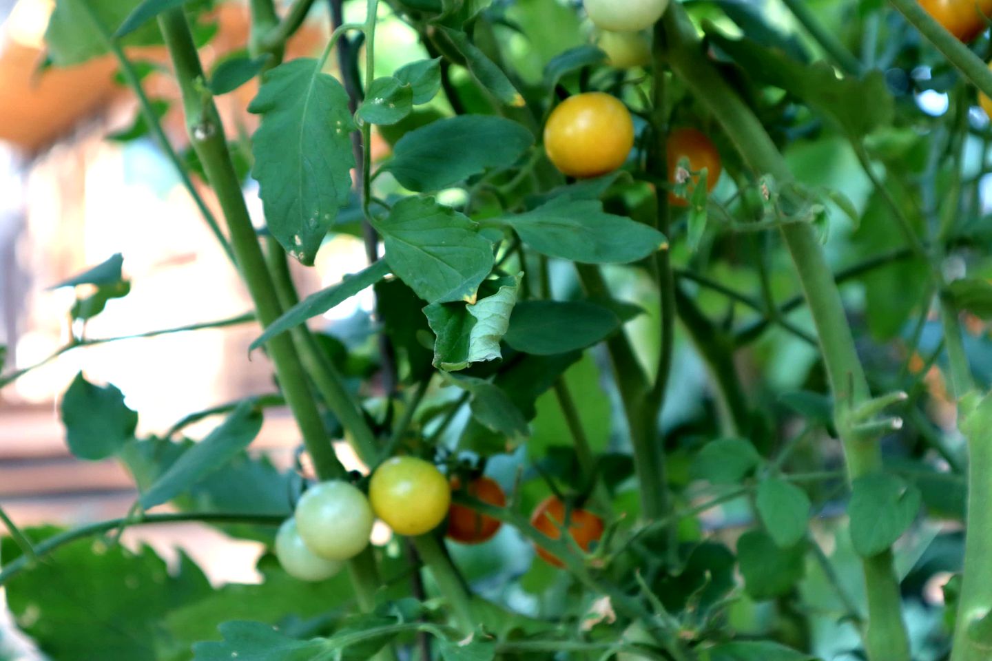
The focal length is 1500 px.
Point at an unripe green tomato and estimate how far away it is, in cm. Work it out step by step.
Location: (335, 520)
Edges: (313, 487), (356, 554)
Size in pixels = √((356 − 313)² + (554 − 487)²) = 80 px
Actual size ≈ 2.3 cm
Depth = focal length × actual size ÷ size in pixels = 1500 × 2.3 ÷ 80 = 43.1 cm
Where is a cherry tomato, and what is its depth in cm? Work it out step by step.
Location: (590, 135)
Edges: (548, 153), (629, 116)
Size in pixels = √((629 − 548)² + (153 − 116)²) = 89 px
Actual size ≈ 2.6 cm
Depth = focal length × actual size ÷ size in pixels = 1500 × 2.6 ÷ 89 = 43.8 cm
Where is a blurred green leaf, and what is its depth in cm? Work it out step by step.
Location: (95, 419)
Edges: (76, 376), (112, 454)
Size in pixels = √((112 − 76)² + (454 − 376)²) = 86 px
Actual size ≈ 2.9 cm
Depth = focal length × actual size ÷ size in pixels = 1500 × 2.9 ÷ 86 = 50.6 cm
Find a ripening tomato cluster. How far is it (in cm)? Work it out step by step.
Location: (406, 513)
Edges: (281, 528), (596, 516)
Size in pixels = √((596 − 281)² + (528 − 516)²) = 315 px
Actual size ≈ 9.3 cm
Depth = focal length × actual size ÷ size in pixels = 1500 × 9.3 ÷ 315 = 44.3 cm
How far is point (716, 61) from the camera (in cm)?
46.2
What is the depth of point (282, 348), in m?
0.462
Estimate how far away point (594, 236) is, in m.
0.390
